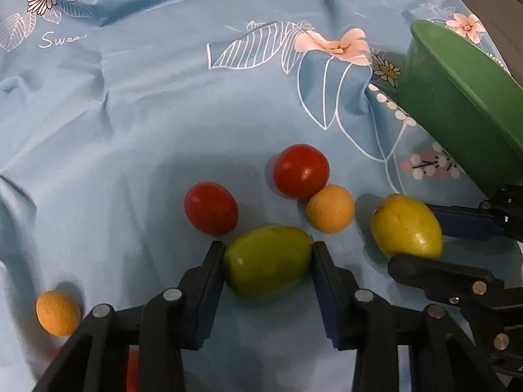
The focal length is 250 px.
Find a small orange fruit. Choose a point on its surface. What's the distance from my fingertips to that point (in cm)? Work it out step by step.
Where the fingertips would meet: pixel (271, 250), depth ~ 13.1 cm
Small orange fruit: pixel (329, 207), depth ~ 12.3 cm
Forward = object depth - fingertip depth = 12.3 - 13.1 = -0.8 cm
Right of the fingertips ~ 3.0 cm
Down from the fingertips ~ -2.4 cm
Total distance = sqrt(forward**2 + right**2 + down**2) = sqrt((-0.8)**2 + 3.0**2 + (-2.4)**2) = 3.9 cm
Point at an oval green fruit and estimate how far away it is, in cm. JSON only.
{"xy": [266, 261], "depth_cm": 9.8}
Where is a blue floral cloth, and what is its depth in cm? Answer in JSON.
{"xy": [142, 112], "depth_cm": 15.3}
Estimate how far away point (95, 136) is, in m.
0.14
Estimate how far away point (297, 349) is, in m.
0.10
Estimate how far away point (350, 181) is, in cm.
15.6
